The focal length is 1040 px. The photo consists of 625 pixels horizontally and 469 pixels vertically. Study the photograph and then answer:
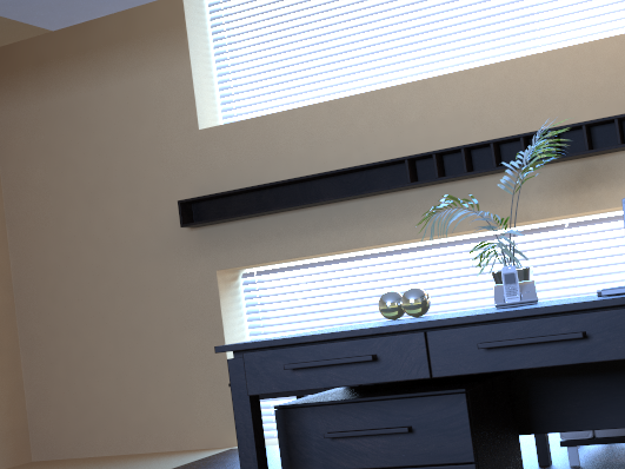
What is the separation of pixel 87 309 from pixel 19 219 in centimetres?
107

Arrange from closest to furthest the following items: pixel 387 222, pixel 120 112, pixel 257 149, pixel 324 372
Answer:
pixel 324 372
pixel 387 222
pixel 257 149
pixel 120 112

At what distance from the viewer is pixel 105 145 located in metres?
8.82

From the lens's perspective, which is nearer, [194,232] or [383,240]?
[383,240]

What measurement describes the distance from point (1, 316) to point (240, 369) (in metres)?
6.50

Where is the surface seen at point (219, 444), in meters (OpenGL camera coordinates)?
(-0.74, -1.67, -8.29)

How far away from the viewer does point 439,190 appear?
7.50 m

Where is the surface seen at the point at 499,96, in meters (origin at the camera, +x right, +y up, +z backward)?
(1.31, 0.97, -7.31)

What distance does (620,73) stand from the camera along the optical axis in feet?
22.8

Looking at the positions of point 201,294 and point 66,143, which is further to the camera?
point 66,143

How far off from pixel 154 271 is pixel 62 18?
2536 millimetres

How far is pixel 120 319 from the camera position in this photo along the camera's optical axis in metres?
8.73

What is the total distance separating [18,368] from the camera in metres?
9.15

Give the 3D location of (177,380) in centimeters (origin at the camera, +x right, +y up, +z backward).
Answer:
(-110, -118, -847)

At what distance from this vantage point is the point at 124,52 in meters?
8.75

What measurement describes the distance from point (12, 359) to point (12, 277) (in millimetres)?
727

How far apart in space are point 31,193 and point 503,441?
6.76 metres

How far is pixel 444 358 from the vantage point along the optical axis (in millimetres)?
2770

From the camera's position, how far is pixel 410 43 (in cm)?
798

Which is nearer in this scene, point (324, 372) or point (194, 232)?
point (324, 372)

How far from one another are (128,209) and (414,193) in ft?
8.33

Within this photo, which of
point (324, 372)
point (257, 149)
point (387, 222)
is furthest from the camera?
point (257, 149)

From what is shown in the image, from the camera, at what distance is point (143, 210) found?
8.64 metres
